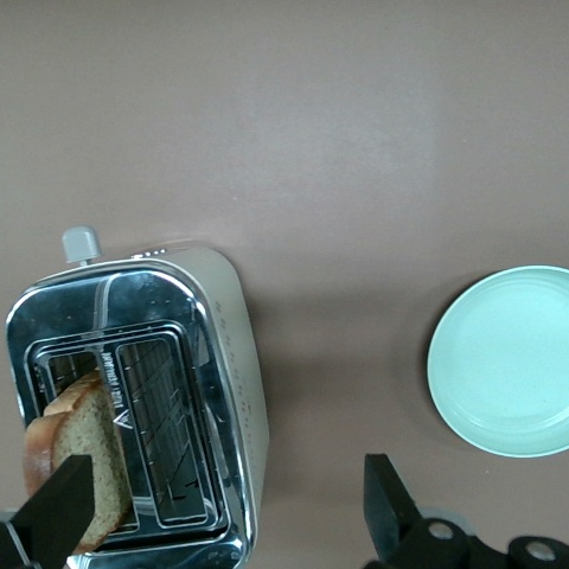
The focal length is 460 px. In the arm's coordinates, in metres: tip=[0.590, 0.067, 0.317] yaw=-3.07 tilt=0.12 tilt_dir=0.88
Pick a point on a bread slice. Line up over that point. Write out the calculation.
Bread slice: at (75, 426)
Where the gripper would land: (276, 293)
Error right in the picture ≈ -0.125 m
Error up in the picture ≈ -0.052 m
Picture right, in the arm's axes = (cos(yaw), sin(yaw)) = (cos(-3.07), sin(-3.07)) = (-0.997, -0.072)
Picture up, in the arm's axes = (-sin(yaw), cos(yaw)) = (0.072, -0.997)
Move = error right × picture right + error up × picture up = -0.125 × (-0.997, -0.072) + (-0.052) × (0.072, -0.997) = (0.121, 0.061) m
New position = tip + move = (0.590, 0.067) + (0.121, 0.061) = (0.711, 0.128) m
Length of the move = √(0.121² + 0.061²) = 0.136 m
Lined up before the move (within 0.02 m)? 0.136 ≥ 0.02, so no
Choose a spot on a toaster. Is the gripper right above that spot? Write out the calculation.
Toaster: at (154, 319)
Where the gripper would land: (276, 293)
Error right in the picture ≈ -0.072 m
Error up in the picture ≈ 0.017 m, ignoring height (the point only appears below the landing spot because of the viewpoint)
Picture right, in the arm's axes = (cos(yaw), sin(yaw)) = (cos(-3.07), sin(-3.07)) = (-0.997, -0.072)
Picture up, in the arm's axes = (-sin(yaw), cos(yaw)) = (0.072, -0.997)
Move = error right × picture right + error up × picture up = -0.072 × (-0.997, -0.072) + 0.017 × (0.072, -0.997) = (0.073, -0.012) m
New position = tip + move = (0.590, 0.067) + (0.073, -0.012) = (0.663, 0.055) m
Length of the move = √(0.073² + (-0.012)²) = 0.074 m
Lined up (within 0.02 m)? 0.074 ≥ 0.02, so no
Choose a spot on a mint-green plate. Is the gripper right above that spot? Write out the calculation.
Mint-green plate: at (531, 356)
Where the gripper would land: (276, 293)
Error right in the picture ≈ 0.262 m
Error up in the picture ≈ -0.066 m
Picture right, in the arm's axes = (cos(yaw), sin(yaw)) = (cos(-3.07), sin(-3.07)) = (-0.997, -0.072)
Picture up, in the arm's axes = (-sin(yaw), cos(yaw)) = (0.072, -0.997)
Move = error right × picture right + error up × picture up = 0.262 × (-0.997, -0.072) + (-0.066) × (0.072, -0.997) = (-0.266, 0.047) m
New position = tip + move = (0.590, 0.067) + (-0.266, 0.047) = (0.324, 0.114) m
Length of the move = √((-0.266)² + 0.047²) = 0.270 m
Lined up (within 0.02 m)? 0.270 ≥ 0.02, so no
